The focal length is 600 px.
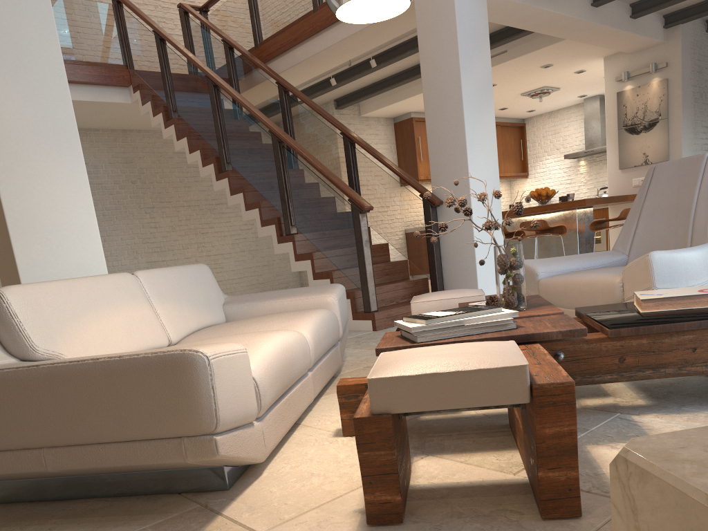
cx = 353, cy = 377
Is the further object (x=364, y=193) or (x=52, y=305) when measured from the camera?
(x=364, y=193)

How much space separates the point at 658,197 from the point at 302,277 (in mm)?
8206

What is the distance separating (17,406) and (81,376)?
9.2 inches

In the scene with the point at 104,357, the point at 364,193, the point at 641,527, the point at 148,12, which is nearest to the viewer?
the point at 641,527

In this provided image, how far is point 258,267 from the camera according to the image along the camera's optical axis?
1072 centimetres

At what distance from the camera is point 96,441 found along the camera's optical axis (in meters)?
1.76

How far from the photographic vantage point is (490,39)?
740 centimetres

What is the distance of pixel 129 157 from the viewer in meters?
9.10

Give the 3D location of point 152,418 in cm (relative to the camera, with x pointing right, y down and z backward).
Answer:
(-57, 12, -170)

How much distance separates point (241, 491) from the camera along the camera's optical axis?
198cm

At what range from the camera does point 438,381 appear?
151cm

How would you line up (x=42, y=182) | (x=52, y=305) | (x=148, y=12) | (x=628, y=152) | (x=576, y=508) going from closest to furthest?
(x=576, y=508), (x=52, y=305), (x=42, y=182), (x=628, y=152), (x=148, y=12)

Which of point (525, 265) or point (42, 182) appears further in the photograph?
point (525, 265)

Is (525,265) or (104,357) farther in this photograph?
(525,265)

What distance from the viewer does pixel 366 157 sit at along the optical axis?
6.12 m

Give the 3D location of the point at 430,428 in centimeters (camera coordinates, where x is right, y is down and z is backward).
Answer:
(30, 20, -239)

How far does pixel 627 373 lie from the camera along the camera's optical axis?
2.19 metres

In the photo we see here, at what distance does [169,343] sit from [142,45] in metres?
5.99

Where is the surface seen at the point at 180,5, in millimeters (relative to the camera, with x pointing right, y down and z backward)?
(-2294, -4916, -7951)

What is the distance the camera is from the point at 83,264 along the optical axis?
3.28 m

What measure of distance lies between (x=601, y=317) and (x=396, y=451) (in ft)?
4.07

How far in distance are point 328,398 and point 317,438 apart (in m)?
0.65

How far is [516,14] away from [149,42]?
4.18 meters
